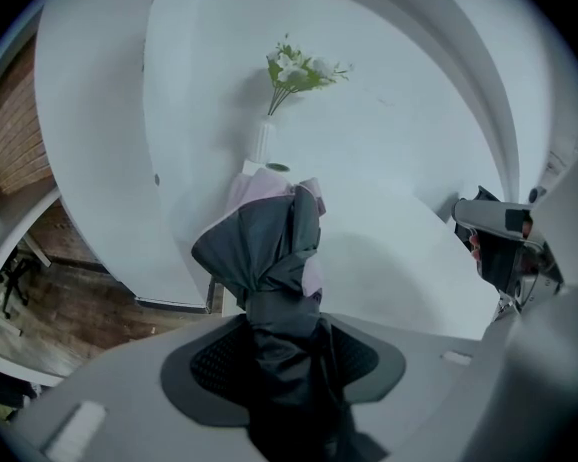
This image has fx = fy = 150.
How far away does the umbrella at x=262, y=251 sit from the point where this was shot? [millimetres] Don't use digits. Ninety-nine millimetres
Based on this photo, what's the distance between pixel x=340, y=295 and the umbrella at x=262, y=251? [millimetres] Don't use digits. One hundred six millimetres
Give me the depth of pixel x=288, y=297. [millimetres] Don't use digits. Ninety-two millimetres
